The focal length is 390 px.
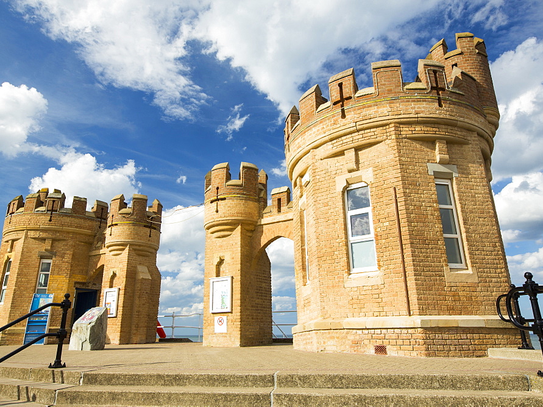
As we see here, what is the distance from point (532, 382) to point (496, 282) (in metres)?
4.63

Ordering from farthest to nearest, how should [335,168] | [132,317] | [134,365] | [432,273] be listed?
1. [132,317]
2. [335,168]
3. [432,273]
4. [134,365]

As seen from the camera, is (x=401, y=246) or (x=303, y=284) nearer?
(x=401, y=246)

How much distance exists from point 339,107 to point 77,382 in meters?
8.06

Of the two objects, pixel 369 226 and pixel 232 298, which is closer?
pixel 369 226

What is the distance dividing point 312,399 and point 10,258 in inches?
824

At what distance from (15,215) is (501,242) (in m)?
21.5

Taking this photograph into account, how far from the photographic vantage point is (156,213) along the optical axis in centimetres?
2032

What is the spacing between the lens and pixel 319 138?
10.0m

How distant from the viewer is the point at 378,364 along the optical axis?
5.51m

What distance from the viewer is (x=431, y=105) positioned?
9.25m

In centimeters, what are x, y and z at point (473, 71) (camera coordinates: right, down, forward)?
(557, -363, 1078)

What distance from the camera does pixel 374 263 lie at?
8.63 meters

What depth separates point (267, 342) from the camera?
1541 cm

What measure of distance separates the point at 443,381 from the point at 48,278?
20.0 m

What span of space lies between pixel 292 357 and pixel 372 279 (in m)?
2.59

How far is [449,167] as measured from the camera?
906 cm

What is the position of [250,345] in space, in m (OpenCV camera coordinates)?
(-0.81, 5.35, 14.48)

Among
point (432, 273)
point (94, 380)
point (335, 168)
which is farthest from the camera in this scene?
point (335, 168)

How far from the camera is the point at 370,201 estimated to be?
901 cm

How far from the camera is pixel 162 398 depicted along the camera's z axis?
4.18 metres

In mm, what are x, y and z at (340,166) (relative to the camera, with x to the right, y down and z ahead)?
(1702, -913, 9598)

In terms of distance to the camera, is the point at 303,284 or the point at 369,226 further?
the point at 303,284
